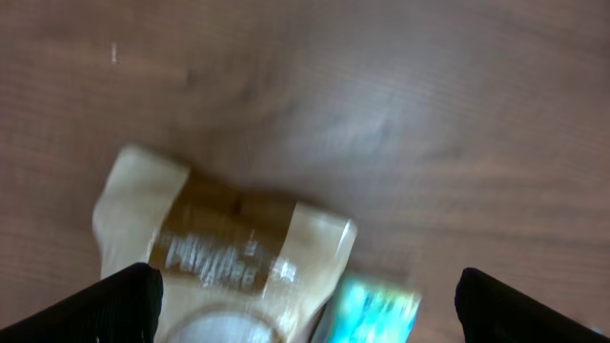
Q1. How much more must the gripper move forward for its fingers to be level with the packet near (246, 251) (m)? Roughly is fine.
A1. Something like 0.08 m.

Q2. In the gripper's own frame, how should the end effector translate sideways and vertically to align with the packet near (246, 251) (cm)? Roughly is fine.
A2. Go 4 cm to the left and 5 cm down.

